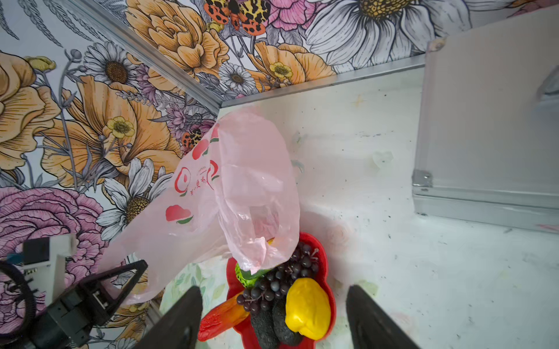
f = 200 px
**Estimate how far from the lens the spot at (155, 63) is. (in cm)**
62.0

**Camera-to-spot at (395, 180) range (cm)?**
34.3

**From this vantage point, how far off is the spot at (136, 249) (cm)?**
35.6

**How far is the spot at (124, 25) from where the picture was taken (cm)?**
53.7

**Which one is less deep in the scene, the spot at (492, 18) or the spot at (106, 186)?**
spot at (492, 18)

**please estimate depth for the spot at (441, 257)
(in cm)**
28.3

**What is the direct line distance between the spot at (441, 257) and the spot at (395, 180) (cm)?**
12.6

